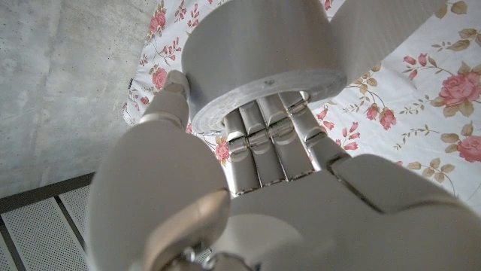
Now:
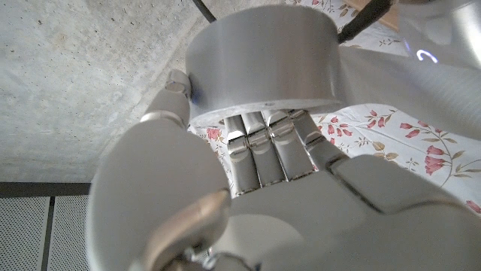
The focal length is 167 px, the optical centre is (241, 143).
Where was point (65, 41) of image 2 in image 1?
out of view
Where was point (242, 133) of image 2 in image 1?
moved
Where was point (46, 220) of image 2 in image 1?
[3, 241]
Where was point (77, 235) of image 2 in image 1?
[51, 240]
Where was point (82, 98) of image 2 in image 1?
out of view
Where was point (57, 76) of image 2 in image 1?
out of view
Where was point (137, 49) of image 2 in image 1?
out of view
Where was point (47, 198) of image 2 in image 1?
out of view
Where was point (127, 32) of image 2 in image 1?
out of view
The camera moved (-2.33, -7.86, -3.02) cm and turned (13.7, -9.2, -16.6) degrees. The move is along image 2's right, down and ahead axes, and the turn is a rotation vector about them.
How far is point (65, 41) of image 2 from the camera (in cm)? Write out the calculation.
In image 1: out of view, so can't triangulate
Estimated depth ≈ 54.6 cm
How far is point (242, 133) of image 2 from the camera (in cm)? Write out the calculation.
In image 1: it moved, so can't triangulate
Estimated depth ≈ 11.4 cm
